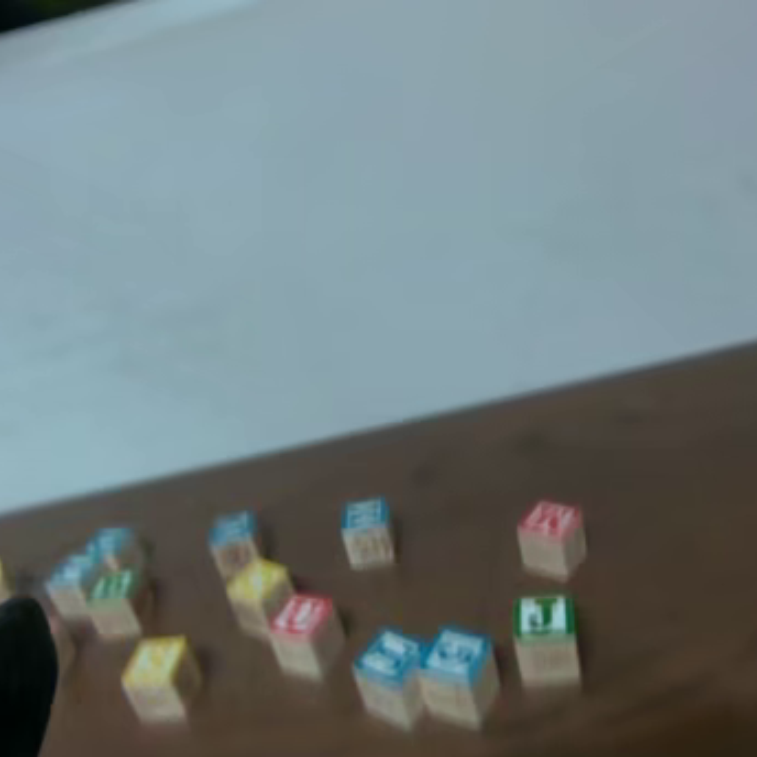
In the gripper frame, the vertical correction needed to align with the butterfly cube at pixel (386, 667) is 8.0 inches down.
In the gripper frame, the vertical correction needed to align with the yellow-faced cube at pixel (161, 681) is 9.1 inches down.
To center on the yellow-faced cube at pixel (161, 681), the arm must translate left.
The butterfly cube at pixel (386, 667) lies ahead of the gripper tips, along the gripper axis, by 7.7 inches.
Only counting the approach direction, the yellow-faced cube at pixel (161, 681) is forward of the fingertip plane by 8.4 inches.
